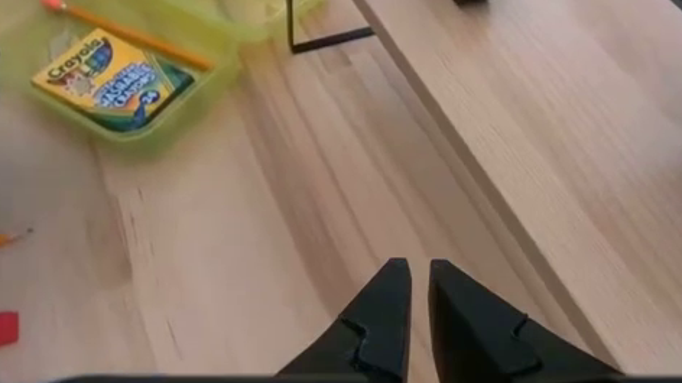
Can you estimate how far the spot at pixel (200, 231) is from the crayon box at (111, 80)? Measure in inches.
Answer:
5.7 inches
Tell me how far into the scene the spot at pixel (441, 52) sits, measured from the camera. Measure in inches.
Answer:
10.3 inches
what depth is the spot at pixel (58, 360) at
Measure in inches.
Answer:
11.9 inches
